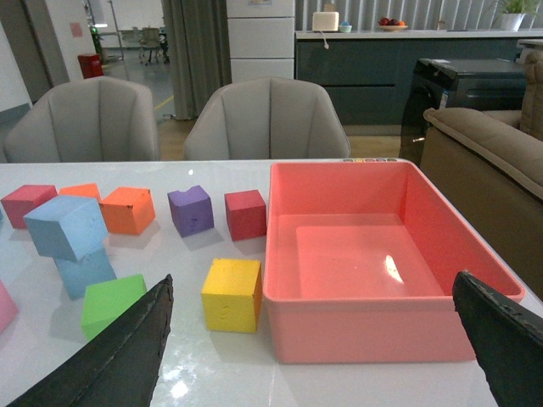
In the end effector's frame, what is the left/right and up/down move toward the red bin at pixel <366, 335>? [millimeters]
Right: 85 mm / down: 209 mm.
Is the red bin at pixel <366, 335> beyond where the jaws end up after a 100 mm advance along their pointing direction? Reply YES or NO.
YES.
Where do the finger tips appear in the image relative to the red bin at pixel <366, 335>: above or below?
Above.
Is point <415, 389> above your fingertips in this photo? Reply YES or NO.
NO.
